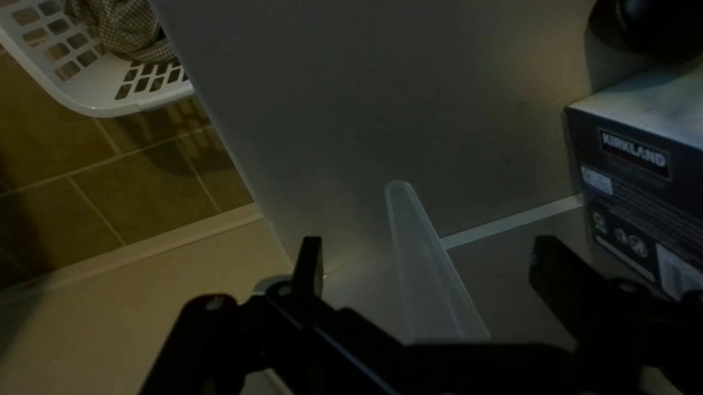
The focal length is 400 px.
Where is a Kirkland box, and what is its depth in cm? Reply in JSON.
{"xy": [635, 124], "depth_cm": 19.2}
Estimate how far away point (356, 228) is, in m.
0.28
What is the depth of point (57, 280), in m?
1.16
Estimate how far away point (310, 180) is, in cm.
25.5
